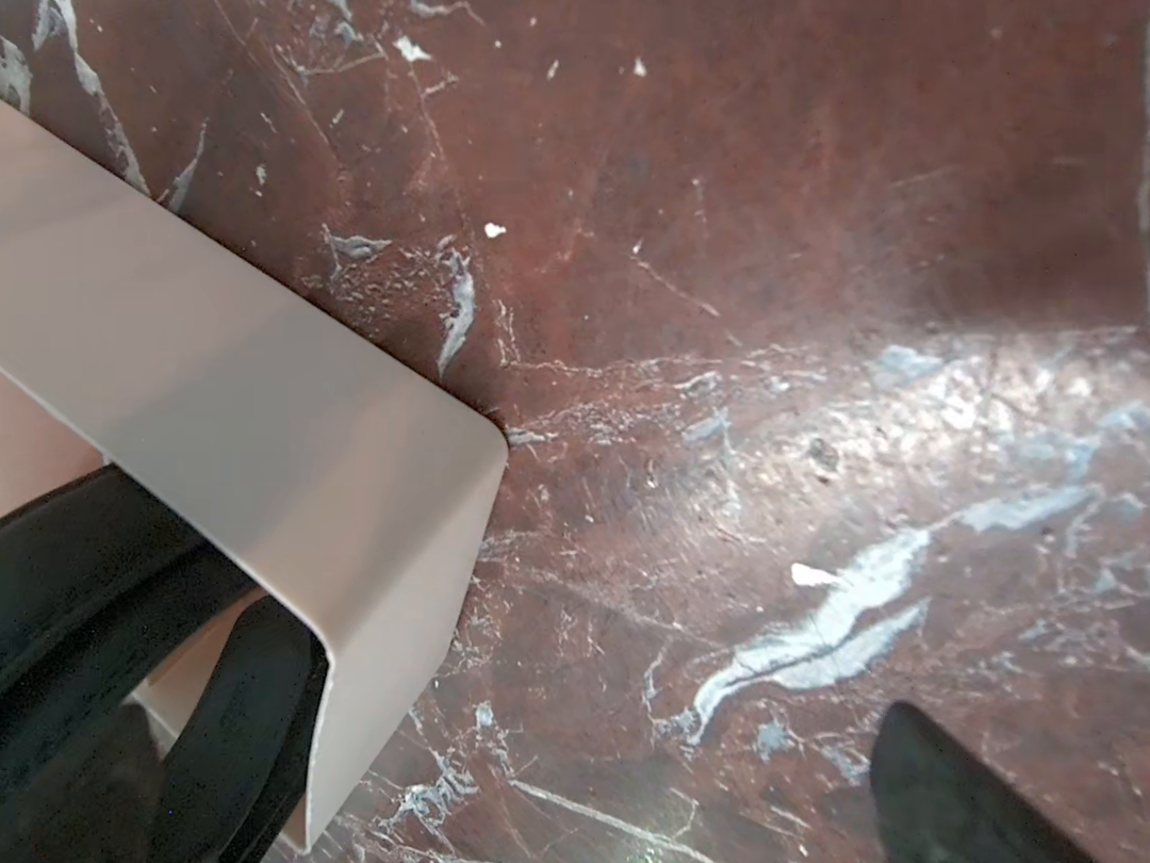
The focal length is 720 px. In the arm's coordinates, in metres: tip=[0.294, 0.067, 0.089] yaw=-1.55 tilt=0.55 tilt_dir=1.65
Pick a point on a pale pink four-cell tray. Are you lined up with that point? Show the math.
Pale pink four-cell tray: pixel (61, 334)
Going straight down, the gripper lands at: (708, 419)
Offset right in the picture: about -0.146 m
Offset up in the picture: about 0.003 m
Picture right, in the arm's axes = (cos(yaw), sin(yaw)) = (cos(-1.55), sin(-1.55)) = (0.021, -1.000)
Picture up, in the arm's axes = (-sin(yaw), cos(yaw)) = (1.000, 0.021)
Move = offset right * picture right + offset up * picture up = -0.146 * (0.021, -1.000) + 0.003 * (1.000, 0.021) = (0.000, 0.146) m
Goal = tip + move = (0.294, 0.067) + (0.000, 0.146) = (0.294, 0.213) m
Length of the move = sqrt(0.000^2 + 0.146^2) = 0.146 m
Lined up (within 0.02 m)? 0.146 >= 0.02, so no
